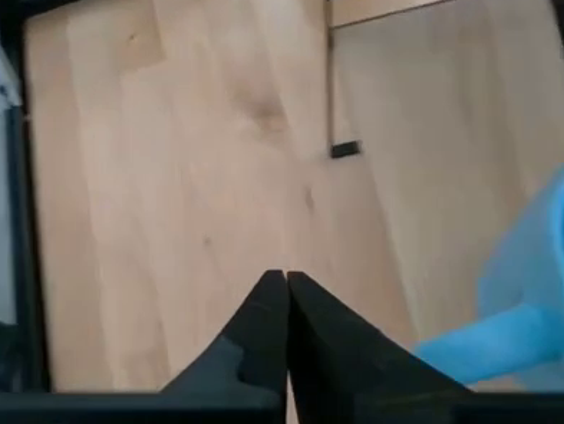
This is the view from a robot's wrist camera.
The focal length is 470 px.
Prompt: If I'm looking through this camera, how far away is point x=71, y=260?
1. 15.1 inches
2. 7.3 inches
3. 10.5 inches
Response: 1

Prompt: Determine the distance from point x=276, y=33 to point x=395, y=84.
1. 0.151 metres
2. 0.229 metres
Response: 2

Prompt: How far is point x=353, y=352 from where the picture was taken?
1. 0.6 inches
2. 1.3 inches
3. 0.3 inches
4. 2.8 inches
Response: 4

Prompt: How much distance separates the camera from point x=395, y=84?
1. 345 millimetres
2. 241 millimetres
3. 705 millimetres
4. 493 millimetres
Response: 2

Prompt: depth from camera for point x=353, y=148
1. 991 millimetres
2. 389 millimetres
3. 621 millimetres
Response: 2

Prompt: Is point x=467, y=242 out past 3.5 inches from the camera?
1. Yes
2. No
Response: 1

